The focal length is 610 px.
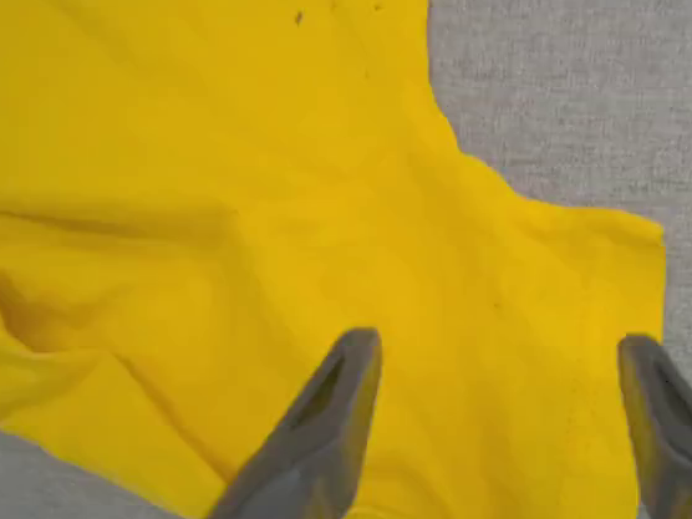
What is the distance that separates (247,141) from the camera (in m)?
0.184

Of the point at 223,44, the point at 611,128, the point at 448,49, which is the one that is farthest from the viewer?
the point at 223,44

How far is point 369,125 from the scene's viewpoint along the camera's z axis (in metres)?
0.171

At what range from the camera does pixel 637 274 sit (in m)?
0.133

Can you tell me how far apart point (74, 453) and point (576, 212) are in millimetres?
147

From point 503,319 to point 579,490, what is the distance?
0.139ft

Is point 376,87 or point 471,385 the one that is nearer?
point 471,385

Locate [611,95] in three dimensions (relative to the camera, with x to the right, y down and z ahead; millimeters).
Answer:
(67, -42, 148)

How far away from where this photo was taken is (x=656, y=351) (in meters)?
0.088

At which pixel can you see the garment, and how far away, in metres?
(116, 98), 0.202 metres

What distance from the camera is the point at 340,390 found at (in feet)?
0.299

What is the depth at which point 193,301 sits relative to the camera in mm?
180

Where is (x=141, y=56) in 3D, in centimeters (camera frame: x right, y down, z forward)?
(-6.0, -6.1, 20.3)

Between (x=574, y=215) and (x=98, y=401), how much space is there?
0.433 feet

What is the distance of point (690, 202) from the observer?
0.436 ft

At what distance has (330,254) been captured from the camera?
16.7cm

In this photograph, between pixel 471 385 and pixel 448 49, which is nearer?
pixel 471 385

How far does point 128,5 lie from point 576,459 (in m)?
0.190
